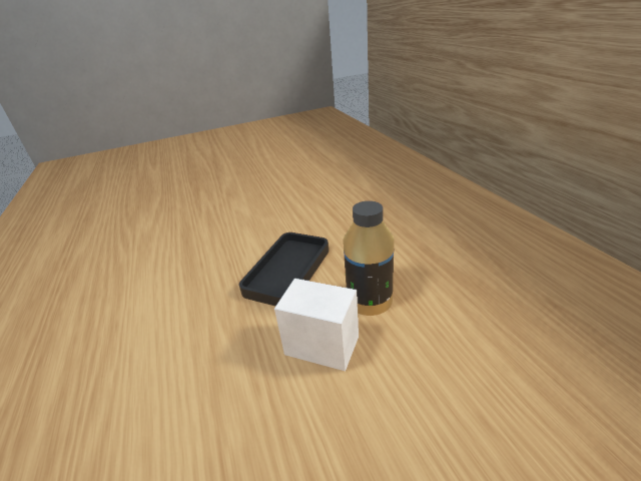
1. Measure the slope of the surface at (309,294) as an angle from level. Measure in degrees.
0
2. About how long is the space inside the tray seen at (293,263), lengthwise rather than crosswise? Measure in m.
0.121
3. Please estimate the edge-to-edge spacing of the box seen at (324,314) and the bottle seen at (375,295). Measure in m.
0.032
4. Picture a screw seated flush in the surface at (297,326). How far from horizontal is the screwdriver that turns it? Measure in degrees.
0
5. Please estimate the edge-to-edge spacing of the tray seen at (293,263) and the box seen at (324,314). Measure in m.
0.032
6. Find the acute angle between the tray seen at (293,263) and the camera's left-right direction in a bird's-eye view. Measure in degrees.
66
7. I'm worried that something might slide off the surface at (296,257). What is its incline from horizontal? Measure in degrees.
0
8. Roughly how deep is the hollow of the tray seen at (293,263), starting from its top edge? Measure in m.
0.012
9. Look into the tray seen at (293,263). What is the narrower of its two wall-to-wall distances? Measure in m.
0.064
